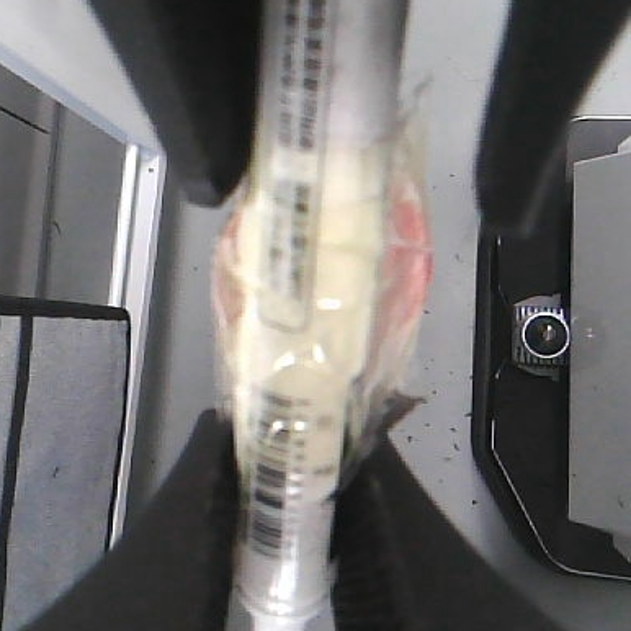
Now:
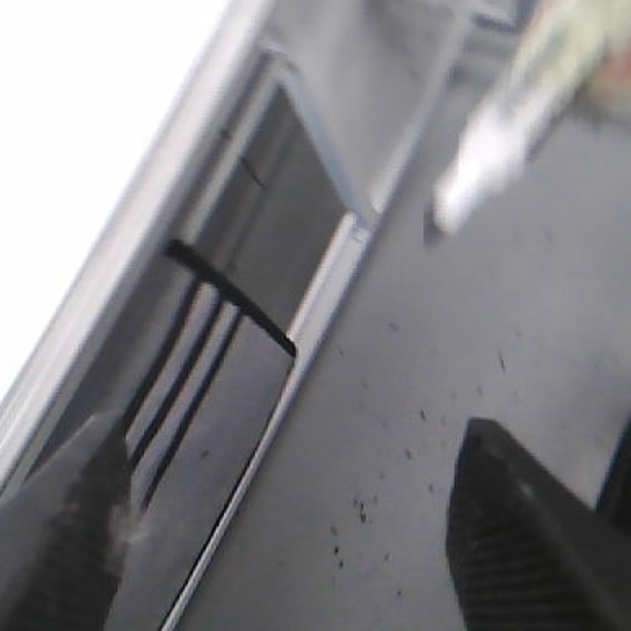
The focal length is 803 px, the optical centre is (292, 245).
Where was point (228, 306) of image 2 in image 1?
[8, 321]
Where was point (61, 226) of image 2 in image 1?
out of view
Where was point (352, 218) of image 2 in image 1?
[134, 148]
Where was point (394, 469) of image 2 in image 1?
hidden
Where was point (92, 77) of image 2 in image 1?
out of view
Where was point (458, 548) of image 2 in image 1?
on the gripper
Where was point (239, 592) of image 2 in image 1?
hidden
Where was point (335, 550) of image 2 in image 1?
hidden
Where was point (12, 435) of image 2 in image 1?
out of view
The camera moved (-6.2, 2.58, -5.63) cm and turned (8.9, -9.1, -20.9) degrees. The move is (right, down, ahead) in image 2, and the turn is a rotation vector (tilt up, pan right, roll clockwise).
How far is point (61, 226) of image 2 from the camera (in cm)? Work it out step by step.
Same point in image 1: out of view, so can't triangulate
Depth: about 33.8 cm
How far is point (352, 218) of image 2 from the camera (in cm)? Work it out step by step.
Same point in image 1: (134, 148)
Lens distortion: small
Without the rotation = (134, 148) rotated by (-8.9, 9.1, 20.9) degrees = (283, 245)
Shift in x = 283 - 352 = -69 px
Pixels from centre = 283 - 292 = -9 px
Depth = (focal length * move right - pixels from centre * move ahead) / shift = (803 * (-6.2) - (-9) * (-5.63)) / (-69) = (-4978.6 - 50.67) / (-69) = -5029.27 / (-69) = 72.9 cm
